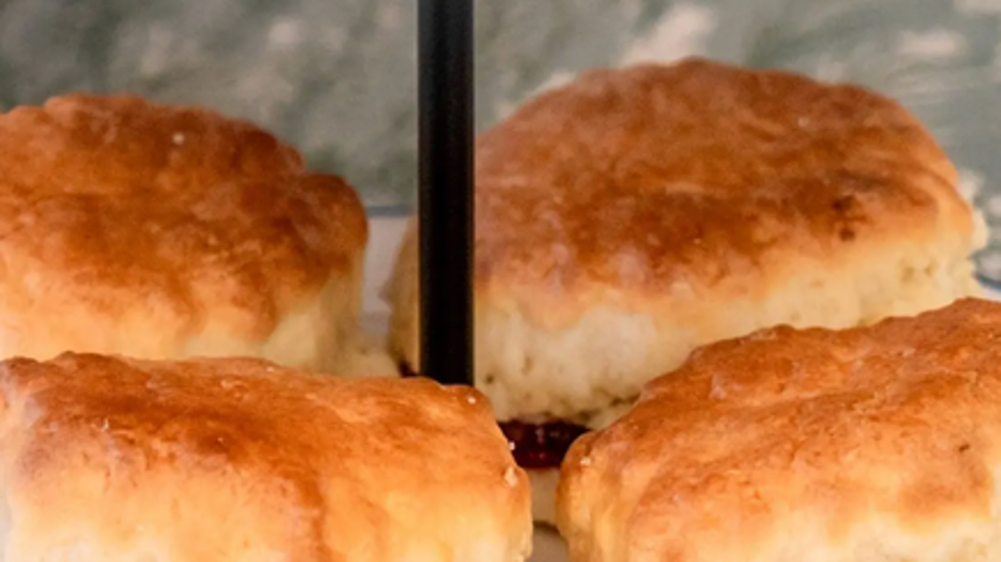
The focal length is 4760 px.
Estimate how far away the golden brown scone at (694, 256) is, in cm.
64.3
